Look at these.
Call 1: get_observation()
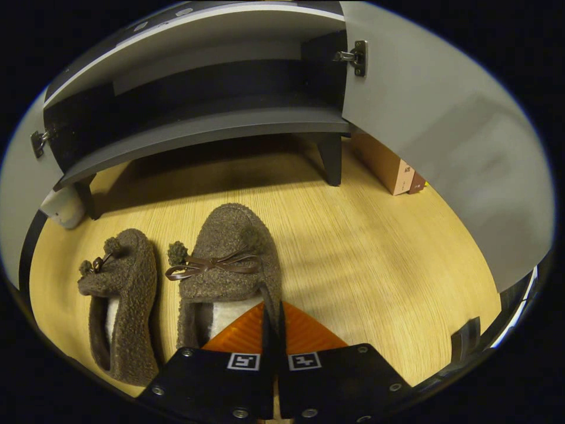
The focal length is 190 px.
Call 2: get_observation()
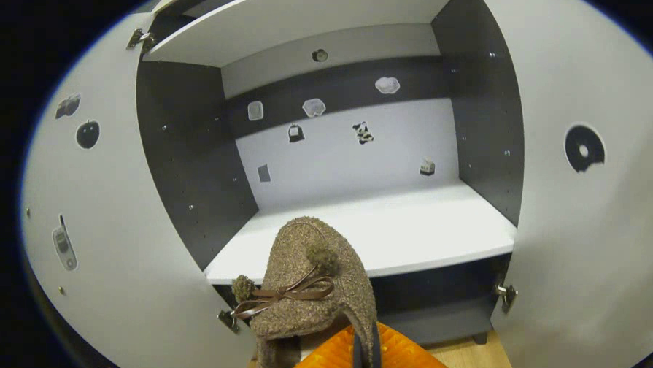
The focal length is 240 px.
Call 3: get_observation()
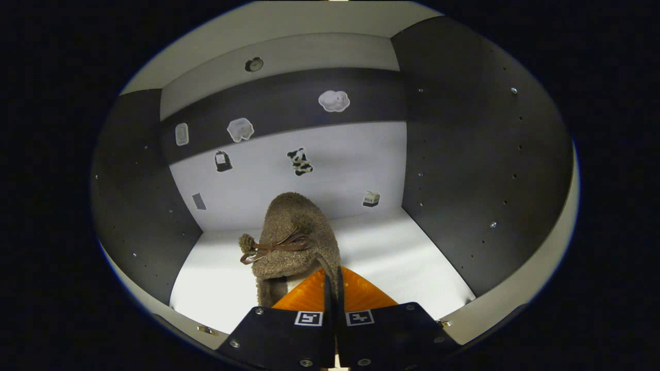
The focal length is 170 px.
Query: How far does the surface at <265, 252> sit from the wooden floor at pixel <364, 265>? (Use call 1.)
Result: 13 centimetres
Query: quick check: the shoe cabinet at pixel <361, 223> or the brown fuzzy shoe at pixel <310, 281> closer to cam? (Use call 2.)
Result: The brown fuzzy shoe
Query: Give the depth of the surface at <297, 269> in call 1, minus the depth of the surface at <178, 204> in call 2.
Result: -13 centimetres
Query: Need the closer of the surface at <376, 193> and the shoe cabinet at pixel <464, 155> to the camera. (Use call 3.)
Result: The shoe cabinet at pixel <464, 155>
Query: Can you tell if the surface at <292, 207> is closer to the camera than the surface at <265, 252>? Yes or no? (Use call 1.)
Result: No
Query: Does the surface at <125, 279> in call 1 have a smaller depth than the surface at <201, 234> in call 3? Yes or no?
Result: Yes
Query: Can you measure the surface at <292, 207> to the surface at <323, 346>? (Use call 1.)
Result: 22 centimetres
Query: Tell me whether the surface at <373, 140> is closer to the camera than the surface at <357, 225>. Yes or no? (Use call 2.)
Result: No
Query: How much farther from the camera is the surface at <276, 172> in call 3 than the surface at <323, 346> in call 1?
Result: 21 centimetres
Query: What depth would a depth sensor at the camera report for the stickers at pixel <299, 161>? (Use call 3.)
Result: 28 centimetres
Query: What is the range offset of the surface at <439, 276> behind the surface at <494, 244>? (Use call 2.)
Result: 22 centimetres
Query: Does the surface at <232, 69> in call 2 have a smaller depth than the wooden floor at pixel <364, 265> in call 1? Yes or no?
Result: No
